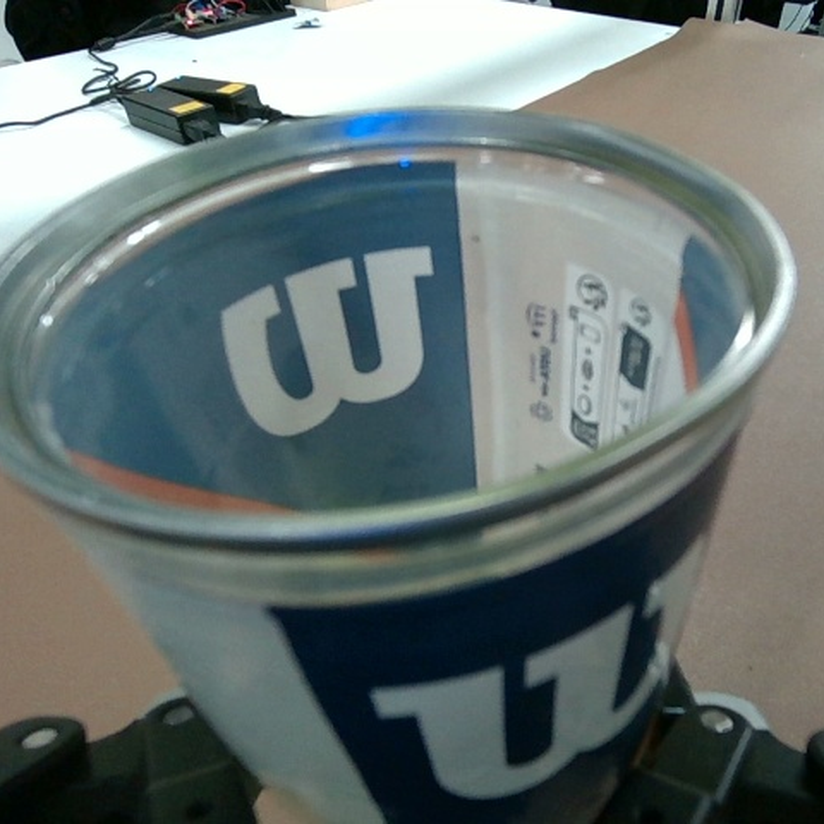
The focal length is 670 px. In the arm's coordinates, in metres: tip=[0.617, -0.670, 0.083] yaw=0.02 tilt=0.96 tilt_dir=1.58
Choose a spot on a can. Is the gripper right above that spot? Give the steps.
Can: pixel (376, 393)
Spot straight below the gripper: (478, 798)
Gap right in the image ≈ -0.019 m
Gap up in the image ≈ 0.032 m
Image right, in the arm's axes = (cos(yaw), sin(yaw)) = (cos(0.02), sin(0.02)) = (1.000, 0.020)
Image up, in the arm's axes = (-sin(yaw), cos(yaw)) = (-0.020, 1.000)
Move = gap right · image right + gap up · image up = -0.019 · (1.000, 0.020) + 0.032 · (-0.020, 1.000) = (-0.020, 0.032) m
Target = tip + move = (0.617, -0.670) + (-0.020, 0.032) = (0.597, -0.638) m
Distance to move = √((-0.020)² + 0.032²) = 0.038 m
Lined up (within 0.02 m)? 0.038 ≥ 0.02, so no
